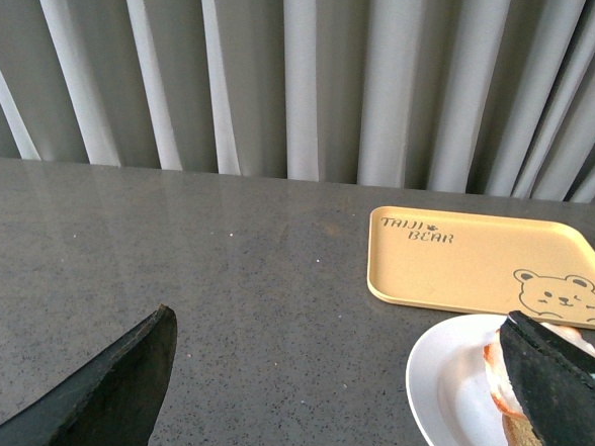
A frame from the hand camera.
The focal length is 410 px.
what is distance between the spot at pixel x=82, y=198 and the spot at pixel x=8, y=122
Give it in inches.
10.5
I need to know which of the spot at pixel x=8, y=122 and the spot at pixel x=397, y=372 is farther from the camera.
spot at pixel x=8, y=122
Farther one, the spot at pixel x=82, y=198 or the spot at pixel x=207, y=285?
spot at pixel x=82, y=198
